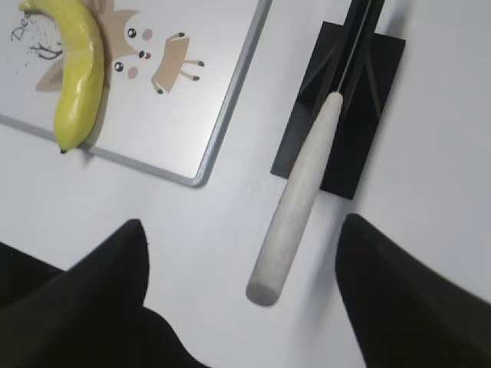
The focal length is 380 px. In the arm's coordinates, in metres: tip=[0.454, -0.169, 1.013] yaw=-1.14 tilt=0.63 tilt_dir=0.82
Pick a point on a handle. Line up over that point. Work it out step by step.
Handle: pixel (287, 226)
Where the gripper would land: (280, 240)
Gap right in the picture ≈ 0.004 m
Gap up in the picture ≈ 0.007 m
Picture right, in the arm's axes = (cos(yaw), sin(yaw)) = (cos(-1.14), sin(-1.14)) = (0.418, -0.909)
Picture up, in the arm's axes = (-sin(yaw), cos(yaw)) = (0.909, 0.418)
Move = gap right × picture right + gap up × picture up = 0.004 × (0.418, -0.909) + 0.007 × (0.909, 0.418) = (0.008, -0.001) m
Goal = tip + move = (0.454, -0.169) + (0.008, -0.001) = (0.462, -0.170) m
Distance to move = √(0.008² + (-0.001)²) = 0.008 m
Lined up before the move (within 0.02 m)? 0.008 < 0.02, so yes
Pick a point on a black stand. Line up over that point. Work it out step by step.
Black stand: pixel (362, 111)
Where the gripper would land: (280, 240)
Gap right in the picture ≈ 0.052 m
Gap up in the picture ≈ 0.105 m
Picture right, in the arm's axes = (cos(yaw), sin(yaw)) = (cos(-1.14), sin(-1.14)) = (0.418, -0.909)
Picture up, in the arm's axes = (-sin(yaw), cos(yaw)) = (0.909, 0.418)
Move = gap right × picture right + gap up × picture up = 0.052 × (0.418, -0.909) + 0.105 × (0.909, 0.418) = (0.117, -0.003) m
Goal = tip + move = (0.454, -0.169) + (0.117, -0.003) = (0.571, -0.172) m
Distance to move = √(0.117² + (-0.003)²) = 0.117 m
Lined up before the move (within 0.02 m)? 0.117 ≥ 0.02, so no
